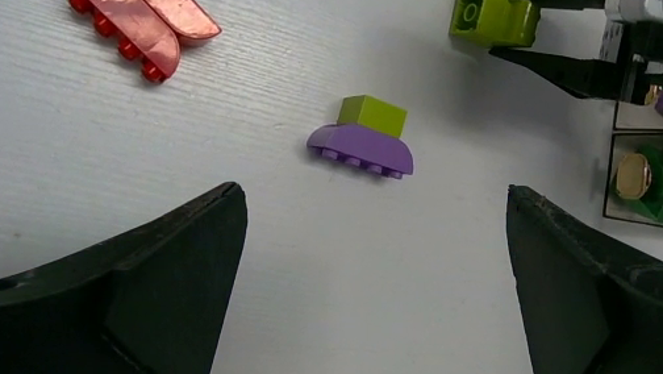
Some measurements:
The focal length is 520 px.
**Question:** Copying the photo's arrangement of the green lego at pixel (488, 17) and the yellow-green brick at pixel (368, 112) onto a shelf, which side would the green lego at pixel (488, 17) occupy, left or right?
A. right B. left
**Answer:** A

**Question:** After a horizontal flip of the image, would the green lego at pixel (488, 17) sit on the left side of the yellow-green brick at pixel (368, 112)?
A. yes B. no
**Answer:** A

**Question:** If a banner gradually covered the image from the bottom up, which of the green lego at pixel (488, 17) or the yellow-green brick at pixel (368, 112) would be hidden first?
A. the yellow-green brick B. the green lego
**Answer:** A

